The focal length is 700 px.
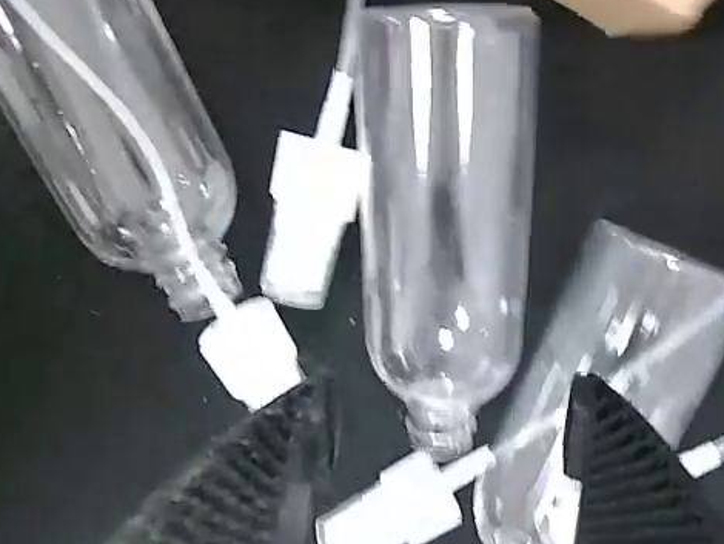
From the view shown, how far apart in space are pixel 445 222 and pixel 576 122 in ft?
0.17

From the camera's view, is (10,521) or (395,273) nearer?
(395,273)

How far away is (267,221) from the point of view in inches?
8.01

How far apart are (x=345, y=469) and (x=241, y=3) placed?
140mm

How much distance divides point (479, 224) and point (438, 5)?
2.33 inches

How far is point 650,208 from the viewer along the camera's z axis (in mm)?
194

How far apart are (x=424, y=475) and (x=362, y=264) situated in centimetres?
7.0

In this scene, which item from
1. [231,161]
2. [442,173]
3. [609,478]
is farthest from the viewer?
[231,161]

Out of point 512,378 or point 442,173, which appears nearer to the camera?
point 442,173

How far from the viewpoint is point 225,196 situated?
0.19m

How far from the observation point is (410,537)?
224mm

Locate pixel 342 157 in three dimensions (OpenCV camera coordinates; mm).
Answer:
(-5, -30, 186)

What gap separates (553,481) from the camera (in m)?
0.21

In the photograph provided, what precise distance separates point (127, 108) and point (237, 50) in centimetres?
3.5

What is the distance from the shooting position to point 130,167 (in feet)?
0.59

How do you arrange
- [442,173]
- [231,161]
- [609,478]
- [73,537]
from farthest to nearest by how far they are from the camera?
[73,537], [231,161], [442,173], [609,478]

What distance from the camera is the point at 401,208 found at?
17.4 cm

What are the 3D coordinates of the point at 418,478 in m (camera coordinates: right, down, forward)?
(0.018, 0.065, 0.217)

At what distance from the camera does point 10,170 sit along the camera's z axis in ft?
0.68

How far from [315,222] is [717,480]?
15.2 cm

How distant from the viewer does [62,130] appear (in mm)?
177

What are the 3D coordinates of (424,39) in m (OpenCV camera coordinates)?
(0.014, -0.053, 0.160)

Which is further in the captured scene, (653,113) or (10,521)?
(10,521)
